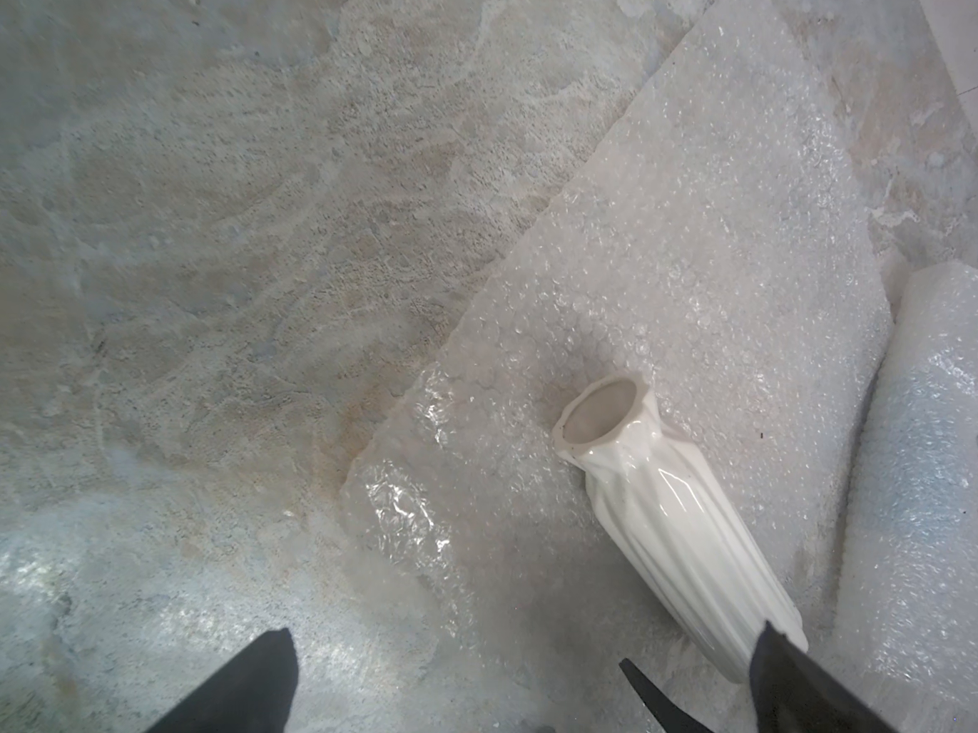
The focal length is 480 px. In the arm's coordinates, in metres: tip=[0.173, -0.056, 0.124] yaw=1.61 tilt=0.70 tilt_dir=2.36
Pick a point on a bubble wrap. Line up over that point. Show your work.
Bubble wrap: pixel (922, 589)
Going straight down, the gripper lands at: (384, 495)
Error right in the picture ≈ 0.369 m
Error up in the picture ≈ -0.107 m
Picture right, in the arm's axes = (cos(yaw), sin(yaw)) = (cos(1.61), sin(1.61)) = (-0.039, 0.999)
Picture up, in the arm's axes = (-sin(yaw), cos(yaw)) = (-0.999, -0.039)
Move = error right * picture right + error up * picture up = 0.369 * (-0.039, 0.999) + (-0.107) * (-0.999, -0.039) = (0.093, 0.373) m
Target = tip + move = (0.173, -0.056) + (0.093, 0.373) = (0.266, 0.317) m
Distance to move = sqrt(0.093^2 + 0.373^2) = 0.384 m
Already lined up (within 0.02 m)? 0.384 >= 0.02, so no
